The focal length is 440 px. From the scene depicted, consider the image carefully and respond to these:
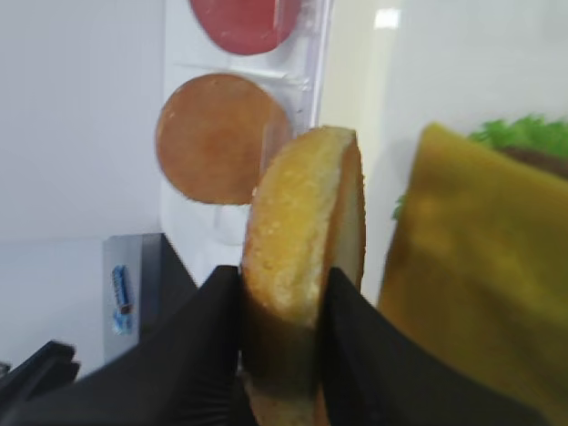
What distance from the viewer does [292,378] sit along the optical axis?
101 millimetres

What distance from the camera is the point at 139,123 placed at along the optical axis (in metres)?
0.719

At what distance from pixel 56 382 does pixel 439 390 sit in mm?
343

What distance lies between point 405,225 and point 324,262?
81mm

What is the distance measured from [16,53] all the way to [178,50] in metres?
0.225

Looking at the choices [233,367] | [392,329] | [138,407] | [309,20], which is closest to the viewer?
[138,407]

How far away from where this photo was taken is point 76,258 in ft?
4.467

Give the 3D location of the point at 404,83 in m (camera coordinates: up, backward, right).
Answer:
(0.066, -0.225, 0.061)

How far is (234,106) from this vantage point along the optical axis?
0.988ft

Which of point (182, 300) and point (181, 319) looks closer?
point (181, 319)

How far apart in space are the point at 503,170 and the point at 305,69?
0.700 ft

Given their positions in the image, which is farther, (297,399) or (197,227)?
(197,227)

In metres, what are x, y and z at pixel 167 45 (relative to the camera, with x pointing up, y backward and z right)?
(0.257, -0.680, -0.180)

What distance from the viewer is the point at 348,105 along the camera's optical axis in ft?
0.851

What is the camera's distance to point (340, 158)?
0.109m

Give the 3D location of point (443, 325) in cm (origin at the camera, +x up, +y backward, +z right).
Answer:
(-3.8, -15.3, 5.4)

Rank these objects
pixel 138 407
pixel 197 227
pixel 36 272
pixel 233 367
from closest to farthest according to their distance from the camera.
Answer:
pixel 138 407
pixel 233 367
pixel 197 227
pixel 36 272

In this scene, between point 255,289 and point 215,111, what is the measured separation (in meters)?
0.219

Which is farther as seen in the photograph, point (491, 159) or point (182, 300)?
point (182, 300)

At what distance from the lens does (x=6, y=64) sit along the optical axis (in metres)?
0.618

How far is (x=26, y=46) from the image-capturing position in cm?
62.2

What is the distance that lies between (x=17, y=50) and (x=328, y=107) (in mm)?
563

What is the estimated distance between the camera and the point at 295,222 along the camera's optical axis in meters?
0.098
